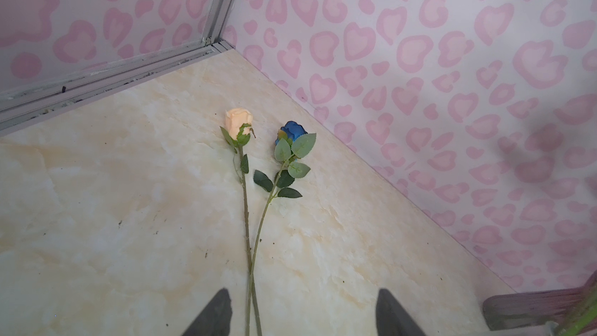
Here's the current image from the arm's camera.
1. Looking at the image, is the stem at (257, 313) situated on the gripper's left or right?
Left.
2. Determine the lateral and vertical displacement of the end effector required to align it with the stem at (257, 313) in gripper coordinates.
4.9 centimetres left, 18.0 centimetres down.
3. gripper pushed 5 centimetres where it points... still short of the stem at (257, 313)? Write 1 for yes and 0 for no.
1
